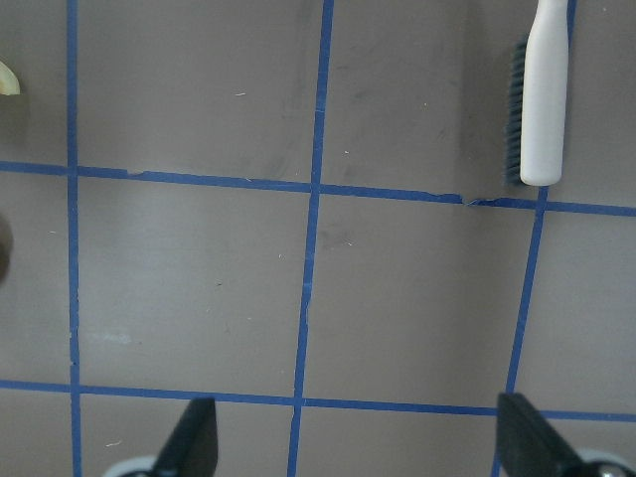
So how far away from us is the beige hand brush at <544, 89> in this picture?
approx. 40.8 cm
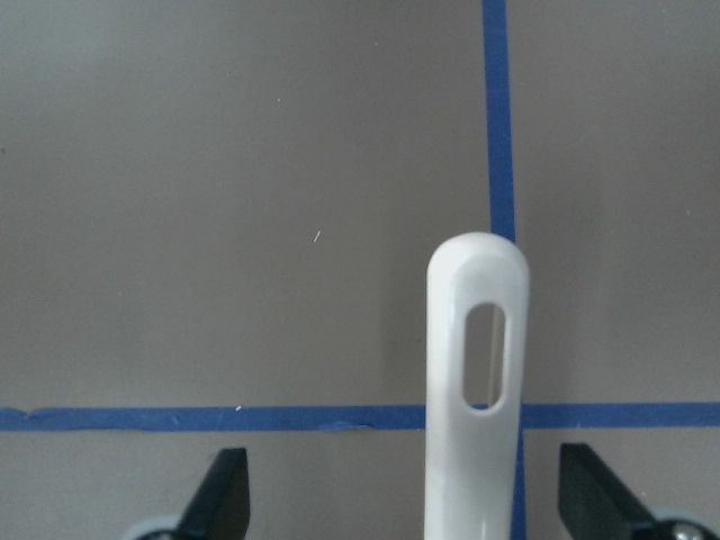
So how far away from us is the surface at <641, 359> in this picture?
approx. 20.8 cm
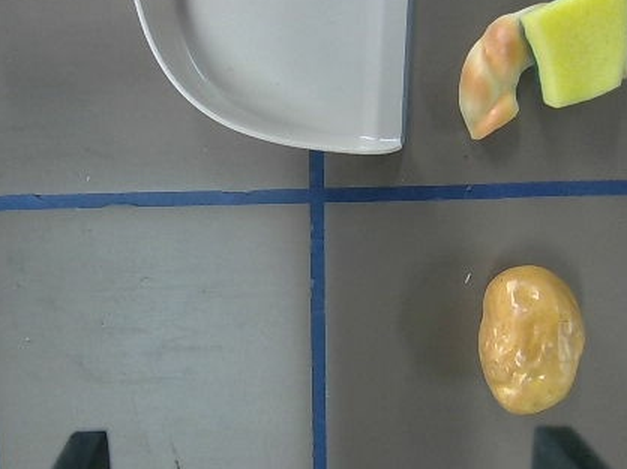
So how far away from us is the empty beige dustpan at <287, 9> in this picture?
approx. 45.4 cm
